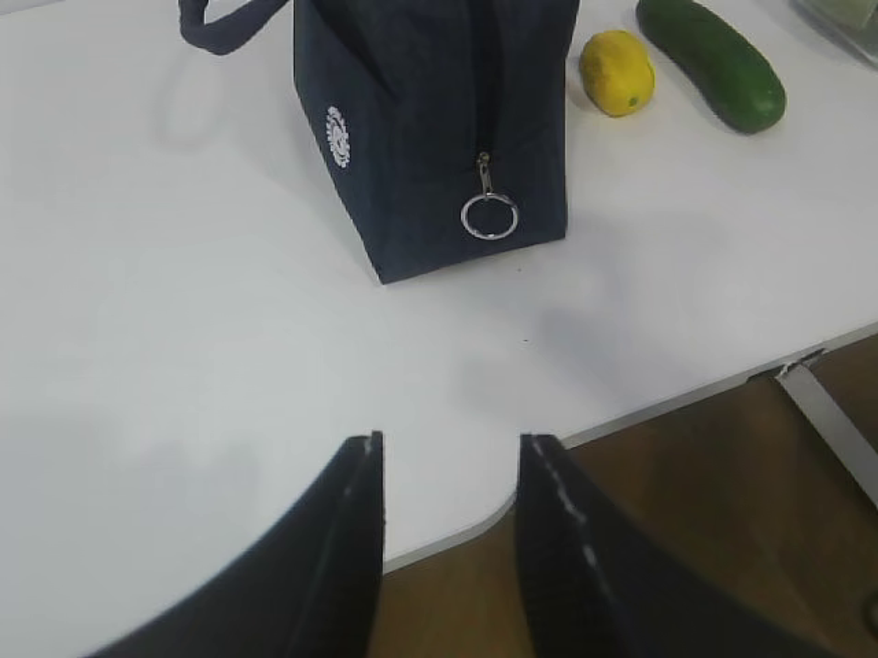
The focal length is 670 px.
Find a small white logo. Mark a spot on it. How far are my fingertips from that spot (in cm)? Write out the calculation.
Where the fingertips would meet: pixel (451, 484), depth ≈ 12.0 cm
Small white logo: pixel (336, 135), depth ≈ 43.1 cm
Ahead = object depth - fingertip depth = 43.1 - 12.0 = 31.1 cm
Right of the fingertips ≈ -6.7 cm
Down from the fingertips ≈ -14.1 cm
Total distance = √(ahead² + right² + down²) = √(31.1² + (-6.7)² + (-14.1)²) = 34.8 cm
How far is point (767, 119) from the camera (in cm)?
51.2
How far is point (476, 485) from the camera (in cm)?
37.8
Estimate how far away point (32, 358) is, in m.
0.440
